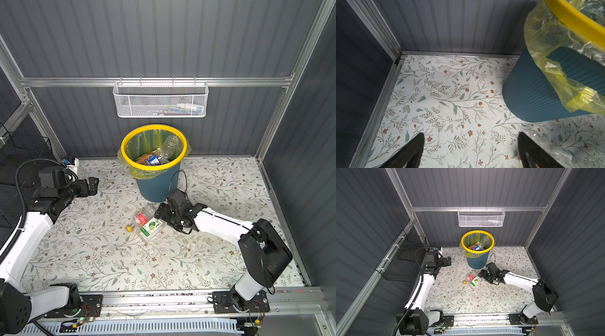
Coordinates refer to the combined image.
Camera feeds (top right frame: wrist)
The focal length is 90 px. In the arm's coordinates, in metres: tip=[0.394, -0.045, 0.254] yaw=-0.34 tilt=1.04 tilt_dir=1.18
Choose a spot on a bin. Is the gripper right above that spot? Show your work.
Bin: pixel (539, 94)
Going straight down, the gripper lands at: (463, 146)
Offset right in the picture ≈ 0.170 m
Offset up in the picture ≈ 0.090 m
Picture right, in the arm's axes = (cos(yaw), sin(yaw)) = (cos(-0.34), sin(-0.34)) = (0.943, -0.333)
Picture up, in the arm's axes = (-sin(yaw), cos(yaw)) = (0.333, 0.943)
Move = offset right × picture right + offset up × picture up = 0.170 × (0.943, -0.333) + 0.090 × (0.333, 0.943) = (0.190, 0.028) m
Goal = tip + move = (0.394, -0.045) + (0.190, 0.028) = (0.584, -0.017) m
Distance to move = √(0.190² + 0.028²) = 0.192 m
Lined up (within 0.02 m)? 0.192 ≥ 0.02, so no
